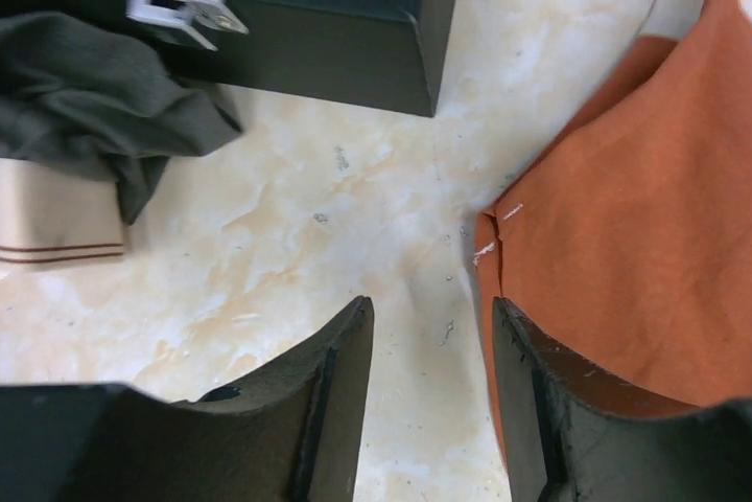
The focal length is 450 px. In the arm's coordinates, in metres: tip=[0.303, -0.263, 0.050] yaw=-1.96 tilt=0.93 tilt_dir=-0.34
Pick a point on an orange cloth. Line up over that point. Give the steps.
Orange cloth: at (672, 241)
Spot straight below the gripper: (436, 304)
Error right in the picture ≈ 0.091 m
Error up in the picture ≈ 0.024 m
Picture right, in the arm's axes = (cos(yaw), sin(yaw)) = (cos(-1.96), sin(-1.96)) = (-0.379, -0.925)
Picture up, in the arm's axes = (-sin(yaw), cos(yaw)) = (0.925, -0.379)
Move = error right * picture right + error up * picture up = 0.091 * (-0.379, -0.925) + 0.024 * (0.925, -0.379) = (-0.012, -0.093) m
Goal = tip + move = (0.303, -0.263) + (-0.012, -0.093) = (0.291, -0.356) m
Length of the move = sqrt((-0.012)^2 + (-0.093)^2) = 0.094 m
Lined up before the move (within 0.02 m)? 0.094 >= 0.02, so no
